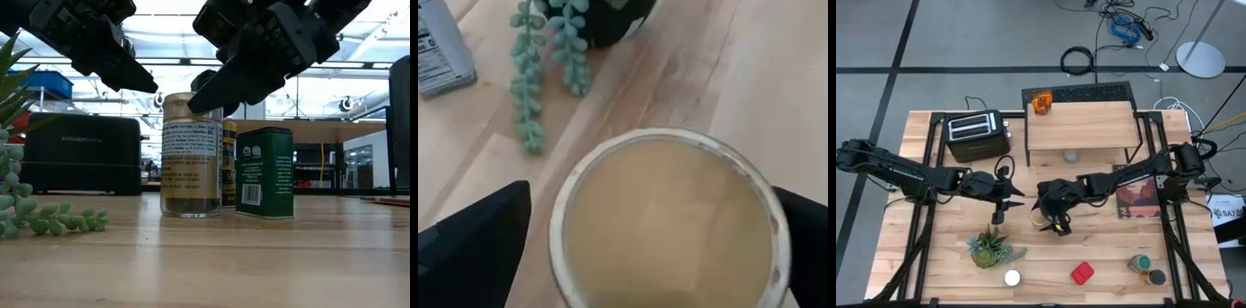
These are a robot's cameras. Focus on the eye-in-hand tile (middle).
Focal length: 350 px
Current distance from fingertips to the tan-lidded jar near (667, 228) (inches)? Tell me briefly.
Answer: From the end effector fingertips to the tan-lidded jar near (667, 228) it is 0.7 inches.
